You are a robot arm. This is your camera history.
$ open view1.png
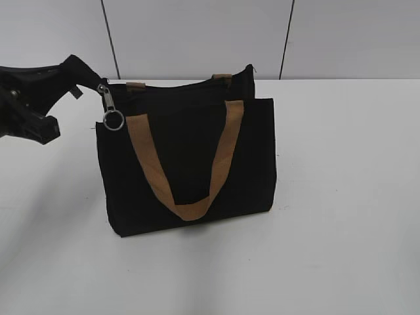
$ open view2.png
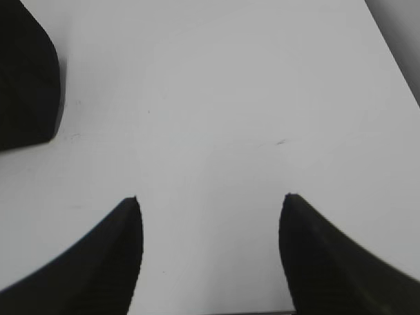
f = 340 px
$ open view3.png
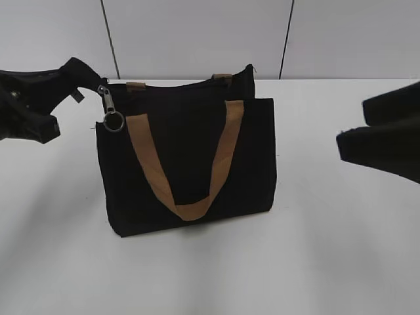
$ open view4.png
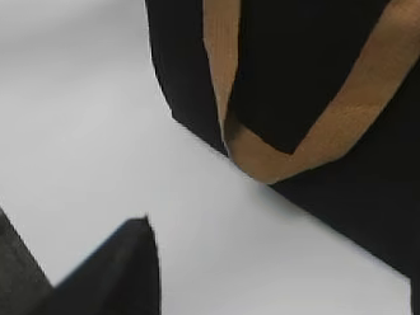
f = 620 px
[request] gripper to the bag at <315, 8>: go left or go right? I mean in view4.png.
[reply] right
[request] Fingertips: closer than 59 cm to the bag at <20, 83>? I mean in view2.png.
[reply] Yep
